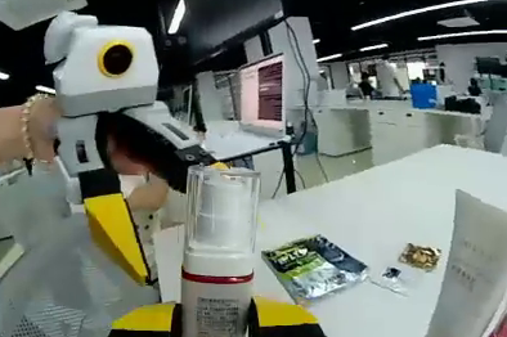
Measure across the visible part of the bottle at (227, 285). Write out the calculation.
Actual size: about 2.8 cm
Endpoints: (181, 283), (253, 287)
Size in pixels = sqrt((253 - 181)^2 + (287 - 283)^2) = 72 px
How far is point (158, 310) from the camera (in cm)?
9.7
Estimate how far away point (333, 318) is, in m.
0.27
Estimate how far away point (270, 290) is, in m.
0.36
